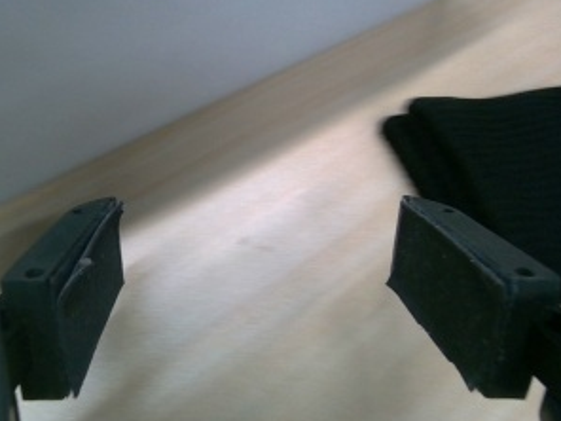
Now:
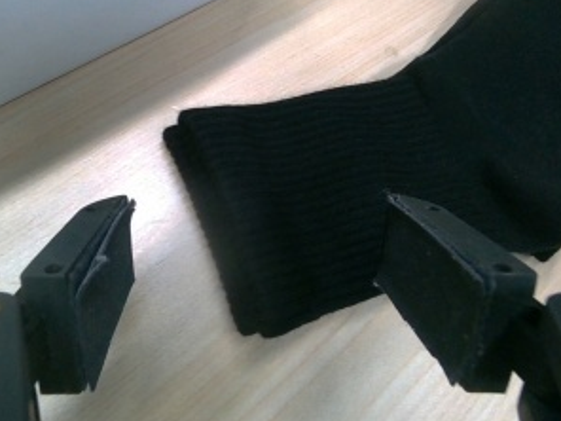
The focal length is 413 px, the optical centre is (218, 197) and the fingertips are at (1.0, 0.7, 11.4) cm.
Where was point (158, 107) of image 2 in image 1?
[366, 103]
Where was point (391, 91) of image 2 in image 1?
out of view
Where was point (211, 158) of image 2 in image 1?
[452, 141]
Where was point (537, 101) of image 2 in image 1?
out of view
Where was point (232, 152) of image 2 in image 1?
[470, 137]
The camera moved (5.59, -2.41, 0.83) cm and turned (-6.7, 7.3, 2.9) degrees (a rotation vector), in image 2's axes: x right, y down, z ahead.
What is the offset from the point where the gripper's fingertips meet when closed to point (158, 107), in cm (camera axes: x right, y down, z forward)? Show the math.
Match in image 1: (366, 103)
Lens distortion: small
Corrected for the turn = (366, 103) rotated by (6.7, -7.3, -2.9) degrees = (307, 49)
Disparity in x = 307 - 158 = 149 px
Pixels from centre = 307 - 218 = 89 px
Depth = (focal length * move right - pixels from centre * move ahead) / disparity = (413 * 5.59 - 89 * 0.83) / 149 = (2308.67 - 73.87) / 149 = 2234.8 / 149 = 15.0 cm
Right of the camera = (x - centre x) * depth / focal length = (158 - 218) * 15.0 / 413 = -2.2 cm
Down from the camera = (y - centre y) * depth / focal length = (107 - 197) * 15.0 / 413 = -3.3 cm
From the fingertips = (right, down, depth) - fingertips = (-2.2, -3.3, 15.0) - (1.0, 0.7, 11.4) = (-3.2, -4.0, 3.6) cm
Between the fingers? no
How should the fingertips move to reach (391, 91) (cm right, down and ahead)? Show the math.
Match in image 1: out of view, so can't triangulate
Estimated depth ≈ 16.3 cm
Right of the camera = (x - centre x) * depth / focal length = (391 - 218) * 16.3 / 413 = 6.8 cm
Down from the camera = (y - centre y) * depth / focal length = (91 - 197) * 16.3 / 413 = -4.2 cm
From the fingertips = (right, down, depth) - fingertips = (6.8, -4.2, 16.3) - (1.0, 0.7, 11.4) = (5.8, -4.9, 4.9) cm
Between the fingers? no
